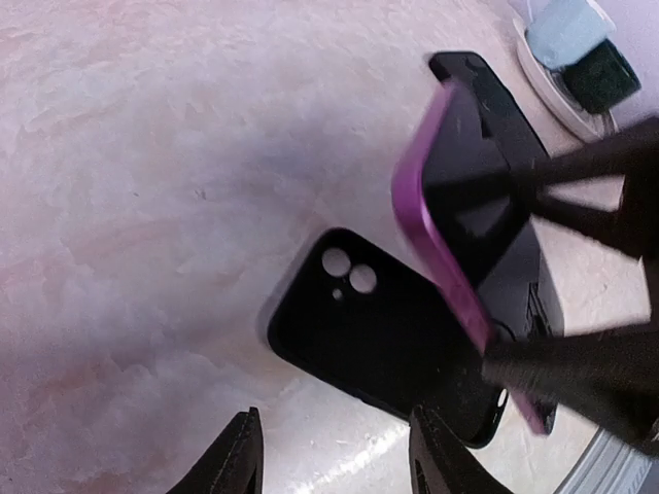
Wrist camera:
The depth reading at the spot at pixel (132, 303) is 15.5 centimeters.
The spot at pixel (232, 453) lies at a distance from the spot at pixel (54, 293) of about 13.6 centimeters.
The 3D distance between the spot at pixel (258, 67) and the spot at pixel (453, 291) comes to 20.8 centimeters.
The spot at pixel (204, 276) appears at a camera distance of 17.2 centimeters.
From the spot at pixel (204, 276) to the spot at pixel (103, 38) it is 19.0 centimeters.
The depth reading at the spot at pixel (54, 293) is 14.2 centimeters.
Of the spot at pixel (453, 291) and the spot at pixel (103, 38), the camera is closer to the spot at pixel (453, 291).
